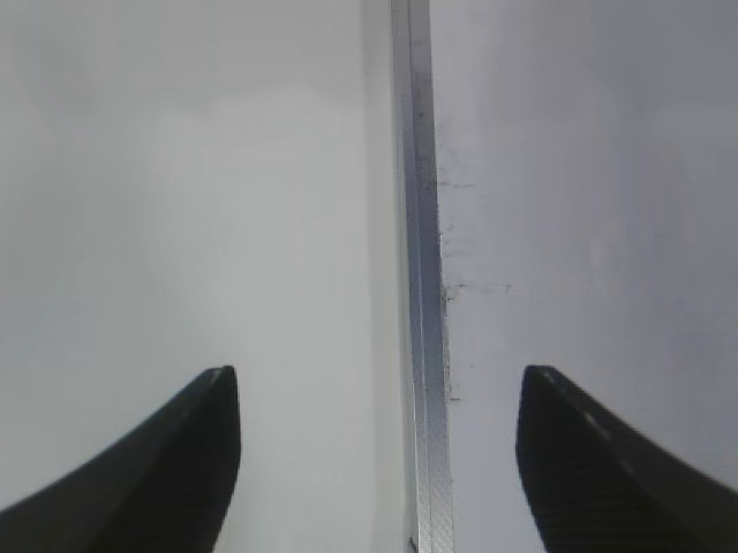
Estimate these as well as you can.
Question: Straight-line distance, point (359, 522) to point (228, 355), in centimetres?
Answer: 9.8 cm

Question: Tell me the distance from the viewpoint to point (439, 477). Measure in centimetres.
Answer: 26.3 cm

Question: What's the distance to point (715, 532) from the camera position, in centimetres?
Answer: 6.3 cm

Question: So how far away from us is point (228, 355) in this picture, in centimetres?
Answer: 26.3 cm

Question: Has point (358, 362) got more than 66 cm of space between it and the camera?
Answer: no

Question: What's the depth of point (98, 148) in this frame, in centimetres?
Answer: 26.4 cm

